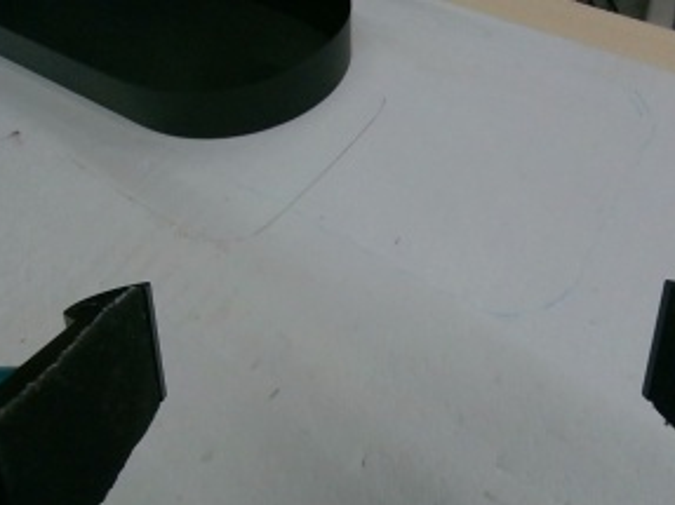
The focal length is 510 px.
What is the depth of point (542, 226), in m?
0.234
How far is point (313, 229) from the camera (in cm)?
23.8
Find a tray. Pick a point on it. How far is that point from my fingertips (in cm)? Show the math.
Where the fingertips would meet: at (387, 311), depth ≈ 11.2 cm
Tray: at (179, 71), depth ≈ 30.7 cm
Forward = object depth − fingertip depth = 30.7 − 11.2 = 19.5 cm
Right of the fingertips ≈ -11.0 cm
Down from the fingertips ≈ -13.3 cm
Straight-line distance = √(forward² + right² + down²) = √(19.5² + (-11.0)² + (-13.3)²) = 26.0 cm
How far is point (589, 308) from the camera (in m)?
0.210
